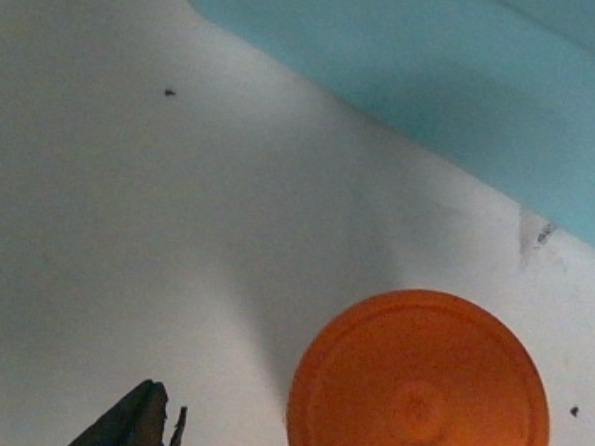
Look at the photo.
* **alignment offset from the gripper's centerline to the orange cylinder at (420, 421):** right: 0.1 in / down: 0.6 in
* **the orange cylinder at (420, 421) offset from the jaw tips along pointing direction:** 0.4 in
